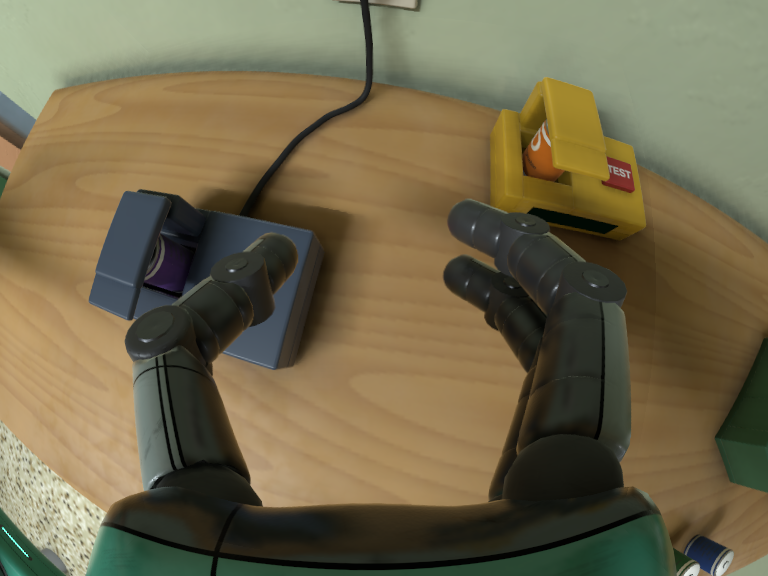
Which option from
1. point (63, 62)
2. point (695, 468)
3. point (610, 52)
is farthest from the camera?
point (63, 62)

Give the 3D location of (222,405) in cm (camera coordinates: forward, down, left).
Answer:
(6.9, 2.6, 3.6)

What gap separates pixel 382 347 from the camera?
243 millimetres

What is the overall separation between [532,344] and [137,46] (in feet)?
1.589

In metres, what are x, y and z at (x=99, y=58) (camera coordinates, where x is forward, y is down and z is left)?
(0.276, -0.307, 0.380)

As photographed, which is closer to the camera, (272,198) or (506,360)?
(506,360)

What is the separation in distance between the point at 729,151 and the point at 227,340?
0.439 m

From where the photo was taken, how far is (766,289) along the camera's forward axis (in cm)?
25.2

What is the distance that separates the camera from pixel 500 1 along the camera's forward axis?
0.181 m

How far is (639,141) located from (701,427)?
0.988 feet

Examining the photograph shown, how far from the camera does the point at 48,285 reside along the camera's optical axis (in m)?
0.251

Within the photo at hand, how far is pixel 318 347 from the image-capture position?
0.798 feet

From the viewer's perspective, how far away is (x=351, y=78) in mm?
309

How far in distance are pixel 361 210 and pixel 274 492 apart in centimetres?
22.9

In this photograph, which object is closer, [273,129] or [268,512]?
[268,512]

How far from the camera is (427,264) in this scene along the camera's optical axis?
0.834 feet

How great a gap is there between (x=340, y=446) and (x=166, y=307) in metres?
0.185

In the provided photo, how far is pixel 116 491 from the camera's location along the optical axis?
21.6 centimetres

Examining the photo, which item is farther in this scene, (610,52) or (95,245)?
(95,245)

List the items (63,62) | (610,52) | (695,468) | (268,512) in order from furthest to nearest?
(63,62)
(695,468)
(610,52)
(268,512)

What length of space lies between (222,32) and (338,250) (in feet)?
0.860

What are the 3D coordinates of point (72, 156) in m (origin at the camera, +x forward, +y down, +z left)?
(0.279, -0.160, 0.380)

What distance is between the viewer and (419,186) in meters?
0.265
